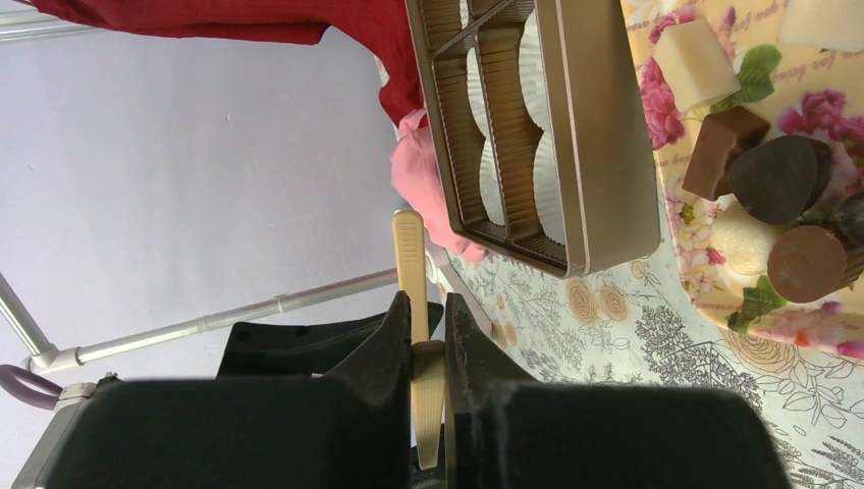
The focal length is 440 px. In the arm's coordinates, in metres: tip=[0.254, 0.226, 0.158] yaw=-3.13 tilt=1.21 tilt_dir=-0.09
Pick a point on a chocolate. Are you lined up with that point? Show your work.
Chocolate: pixel (733, 131)
Spot straight below the gripper: (741, 210)
Gap right in the image: about -0.016 m
Gap up in the image: about 0.029 m
Image right, in the arm's axes = (cos(yaw), sin(yaw)) = (cos(-3.13), sin(-3.13)) = (-1.000, -0.012)
Image up, in the arm's axes = (-sin(yaw), cos(yaw)) = (0.012, -1.000)
Move = gap right * image right + gap up * image up = -0.016 * (-1.000, -0.012) + 0.029 * (0.012, -1.000) = (0.016, -0.029) m
Goal = tip + move = (0.254, 0.226) + (0.016, -0.029) = (0.270, 0.197) m
Distance to move = sqrt(0.016^2 + (-0.029)^2) = 0.033 m
Lined up (within 0.02 m)? 0.033 >= 0.02, so no
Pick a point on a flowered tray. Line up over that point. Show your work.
Flowered tray: pixel (802, 82)
Spot straight below the gripper: (741, 210)
Gap right in the image: about -0.011 m (as if seen from straight overhead; perspective puts the point's pixel right of the landing spot)
Gap up in the image: about 0.047 m
Image right, in the arm's axes = (cos(yaw), sin(yaw)) = (cos(-3.13), sin(-3.13)) = (-1.000, -0.012)
Image up, in the arm's axes = (-sin(yaw), cos(yaw)) = (0.012, -1.000)
Move = gap right * image right + gap up * image up = -0.011 * (-1.000, -0.012) + 0.047 * (0.012, -1.000) = (0.012, -0.047) m
Goal = tip + move = (0.254, 0.226) + (0.012, -0.047) = (0.266, 0.179) m
Distance to move = sqrt(0.012^2 + (-0.047)^2) = 0.049 m
Lined up to begin with (within 0.02 m)? 0.049 >= 0.02, so no
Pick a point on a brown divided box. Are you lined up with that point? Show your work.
Brown divided box: pixel (607, 180)
Spot straight below the gripper: (741, 210)
Gap right in the image: about -0.061 m
Gap up in the image: about -0.022 m (as if seen from straight overhead; perspective puts the point's pixel above the landing spot)
Image right, in the arm's axes = (cos(yaw), sin(yaw)) = (cos(-3.13), sin(-3.13)) = (-1.000, -0.012)
Image up, in the arm's axes = (-sin(yaw), cos(yaw)) = (0.012, -1.000)
Move = gap right * image right + gap up * image up = -0.061 * (-1.000, -0.012) + (-0.022) * (0.012, -1.000) = (0.061, 0.023) m
Goal = tip + move = (0.254, 0.226) + (0.061, 0.023) = (0.315, 0.249) m
Distance to move = sqrt(0.061^2 + 0.023^2) = 0.065 m
Lined up (within 0.02 m)? 0.065 >= 0.02, so no
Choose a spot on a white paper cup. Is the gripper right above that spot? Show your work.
White paper cup: pixel (547, 194)
Spot straight below the gripper: (741, 210)
Gap right in the image: about -0.129 m
Gap up in the image: about -0.084 m (as if seen from straight overhead; perspective puts the point's pixel above the landing spot)
Image right, in the arm's axes = (cos(yaw), sin(yaw)) = (cos(-3.13), sin(-3.13)) = (-1.000, -0.012)
Image up, in the arm's axes = (-sin(yaw), cos(yaw)) = (0.012, -1.000)
Move = gap right * image right + gap up * image up = -0.129 * (-1.000, -0.012) + (-0.084) * (0.012, -1.000) = (0.128, 0.086) m
Goal = tip + move = (0.254, 0.226) + (0.128, 0.086) = (0.382, 0.312) m
Distance to move = sqrt(0.128^2 + 0.086^2) = 0.154 m
Lined up (within 0.02 m)? 0.154 >= 0.02, so no
